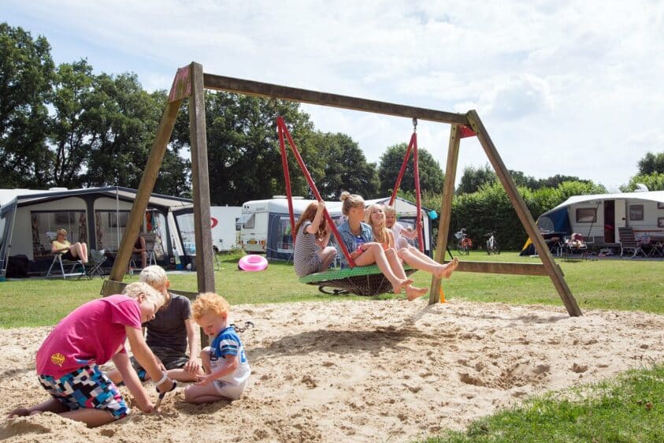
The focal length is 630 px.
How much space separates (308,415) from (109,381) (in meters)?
1.20

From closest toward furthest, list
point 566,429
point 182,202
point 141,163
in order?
point 566,429 < point 182,202 < point 141,163

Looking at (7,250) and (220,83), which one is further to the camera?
(7,250)

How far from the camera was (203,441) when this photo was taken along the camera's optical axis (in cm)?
332

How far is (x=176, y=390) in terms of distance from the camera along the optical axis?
14.2 feet

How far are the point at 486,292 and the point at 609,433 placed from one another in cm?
741

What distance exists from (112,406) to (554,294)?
8.03 meters

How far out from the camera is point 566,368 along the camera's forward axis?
15.7ft

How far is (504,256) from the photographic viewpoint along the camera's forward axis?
78.1 ft

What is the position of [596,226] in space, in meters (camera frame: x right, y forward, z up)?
(10.35, 24.28, -0.20)

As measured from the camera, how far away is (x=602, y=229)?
79.4ft

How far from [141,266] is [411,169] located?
4329cm

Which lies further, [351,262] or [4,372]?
[351,262]

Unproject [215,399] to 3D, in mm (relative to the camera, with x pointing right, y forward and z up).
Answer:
(-739, 4007, -1129)

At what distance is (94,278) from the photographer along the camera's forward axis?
16.3 meters

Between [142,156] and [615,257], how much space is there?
31360 millimetres

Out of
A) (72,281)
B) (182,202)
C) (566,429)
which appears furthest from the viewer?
(182,202)

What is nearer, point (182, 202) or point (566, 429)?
point (566, 429)

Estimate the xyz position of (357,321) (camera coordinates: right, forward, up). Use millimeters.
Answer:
(306, 7341, -1167)

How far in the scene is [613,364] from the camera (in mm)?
4782

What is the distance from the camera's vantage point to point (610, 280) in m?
12.8

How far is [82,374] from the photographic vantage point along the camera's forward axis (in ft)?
12.0

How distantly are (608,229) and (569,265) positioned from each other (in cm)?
678
